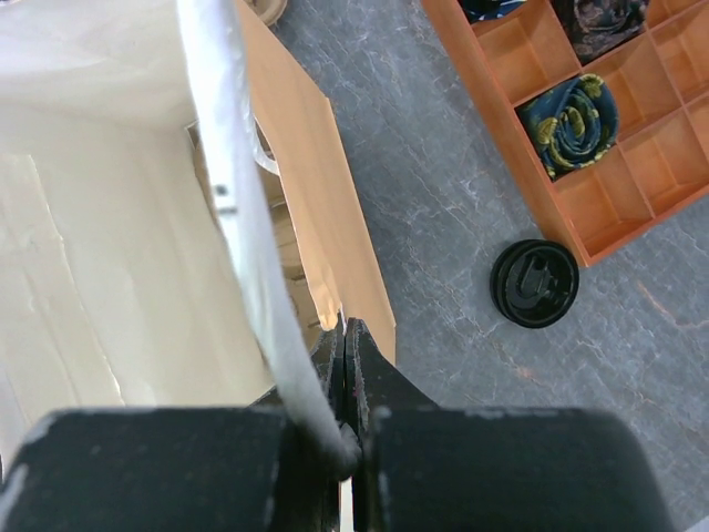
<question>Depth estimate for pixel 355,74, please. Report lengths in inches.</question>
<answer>~17.2 in</answer>
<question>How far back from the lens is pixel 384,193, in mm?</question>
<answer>~444 mm</answer>
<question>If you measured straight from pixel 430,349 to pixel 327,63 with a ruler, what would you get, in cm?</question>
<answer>~31.0 cm</answer>
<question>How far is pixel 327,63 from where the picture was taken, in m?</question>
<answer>~0.433 m</answer>
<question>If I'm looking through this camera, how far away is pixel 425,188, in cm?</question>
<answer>~45.0 cm</answer>
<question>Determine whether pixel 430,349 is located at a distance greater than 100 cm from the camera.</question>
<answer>no</answer>
